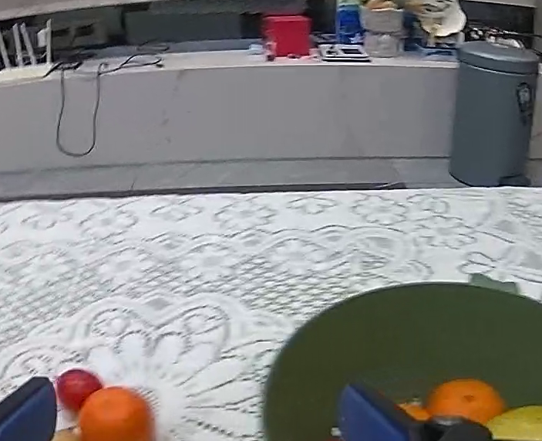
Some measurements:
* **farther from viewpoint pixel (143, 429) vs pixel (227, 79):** Pixel (227, 79)
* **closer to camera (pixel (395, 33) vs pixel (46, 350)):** Pixel (46, 350)
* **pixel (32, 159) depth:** 179 centimetres
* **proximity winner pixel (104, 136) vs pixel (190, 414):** Pixel (190, 414)
